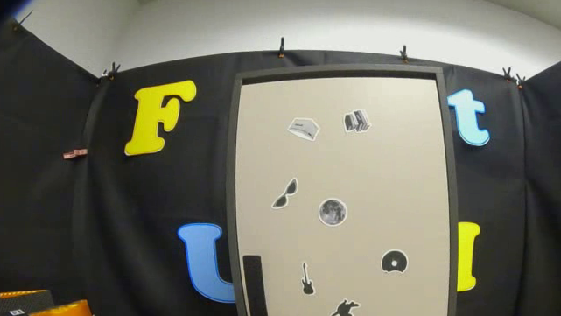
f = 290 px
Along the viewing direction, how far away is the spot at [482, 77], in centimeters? About 104.2 cm.
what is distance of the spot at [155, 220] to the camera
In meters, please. About 0.892 m.
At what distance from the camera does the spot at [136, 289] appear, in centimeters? About 82.6 cm.
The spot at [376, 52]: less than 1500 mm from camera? Yes.
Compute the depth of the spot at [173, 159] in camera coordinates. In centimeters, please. About 94.9 cm.
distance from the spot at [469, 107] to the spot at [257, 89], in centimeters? About 98.1 cm.
